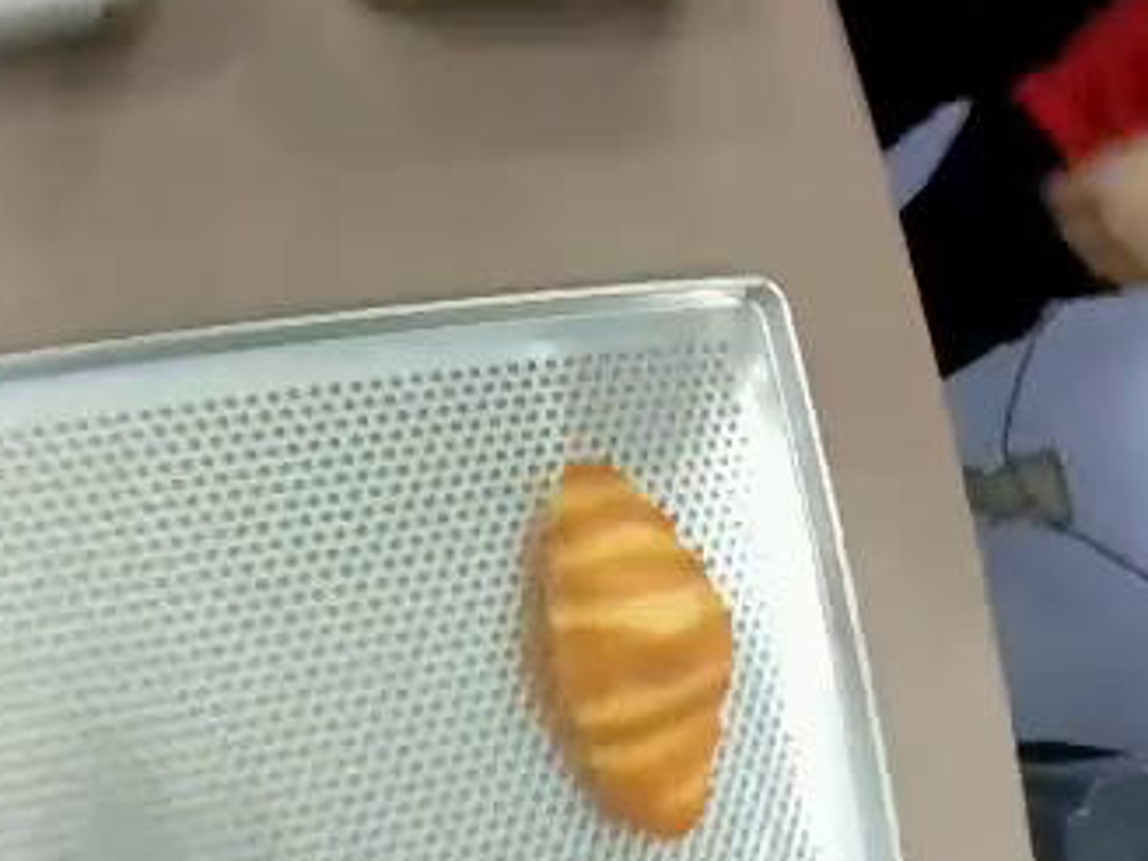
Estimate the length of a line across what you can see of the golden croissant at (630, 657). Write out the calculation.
Physical size: about 13.5 cm
Edges: (630, 474), (630, 827)
Size in the image = 827 - 474 = 353 px
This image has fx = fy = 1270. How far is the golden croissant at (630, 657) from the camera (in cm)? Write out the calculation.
Distance from the camera = focal length * physical size / size in the image = 1270 * 13.5 / 353 = 48.6 cm
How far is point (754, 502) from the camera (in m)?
0.53
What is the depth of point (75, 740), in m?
0.43
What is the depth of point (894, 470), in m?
0.56
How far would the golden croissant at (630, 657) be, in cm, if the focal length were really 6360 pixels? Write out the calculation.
Distance from the camera = focal length * physical size / size in the image = 6360 * 13.5 / 353 = 243.2 cm
